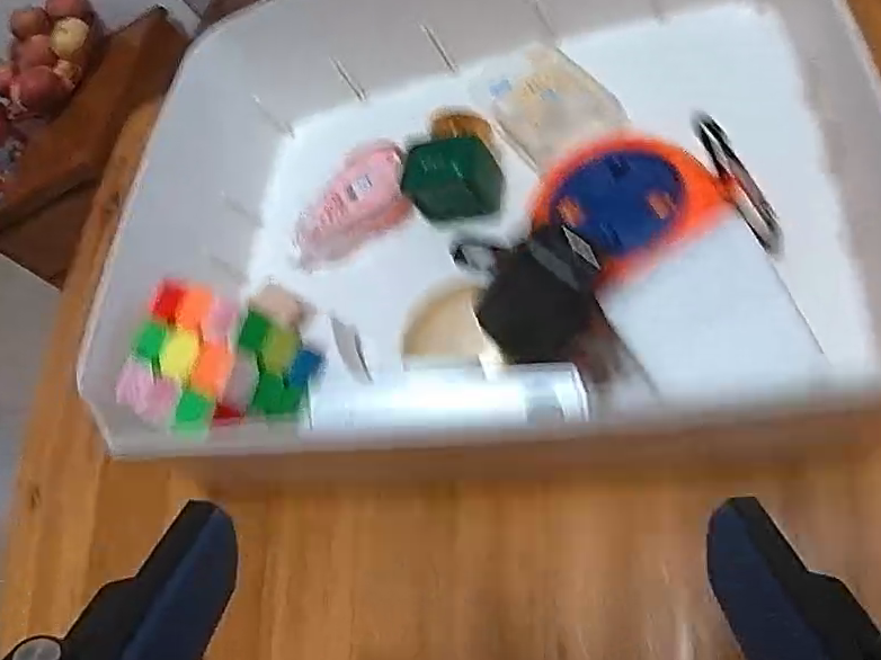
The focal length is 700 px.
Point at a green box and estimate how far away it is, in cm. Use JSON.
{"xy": [453, 178], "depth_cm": 28.7}
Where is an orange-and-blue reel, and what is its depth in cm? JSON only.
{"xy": [628, 195], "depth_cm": 24.4}
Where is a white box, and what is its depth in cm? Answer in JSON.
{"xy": [712, 313], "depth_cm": 19.7}
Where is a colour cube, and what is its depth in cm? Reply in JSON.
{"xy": [211, 364], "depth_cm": 23.9}
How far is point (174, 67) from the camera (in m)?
1.13
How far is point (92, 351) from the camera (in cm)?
26.5
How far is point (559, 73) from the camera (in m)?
0.30
